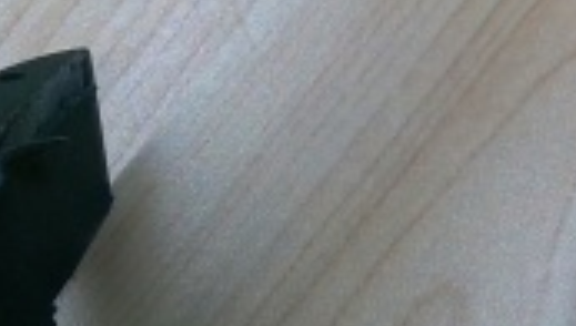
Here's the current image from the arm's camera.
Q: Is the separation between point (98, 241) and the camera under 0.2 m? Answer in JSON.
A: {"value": true}
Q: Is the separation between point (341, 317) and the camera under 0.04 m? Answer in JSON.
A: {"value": false}
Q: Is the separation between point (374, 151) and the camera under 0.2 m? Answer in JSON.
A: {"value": true}
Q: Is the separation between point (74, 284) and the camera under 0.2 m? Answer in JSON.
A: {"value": true}
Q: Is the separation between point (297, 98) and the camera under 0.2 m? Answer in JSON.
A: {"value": true}
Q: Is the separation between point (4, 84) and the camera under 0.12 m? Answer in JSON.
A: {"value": true}
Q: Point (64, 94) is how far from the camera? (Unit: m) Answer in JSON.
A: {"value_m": 0.08}
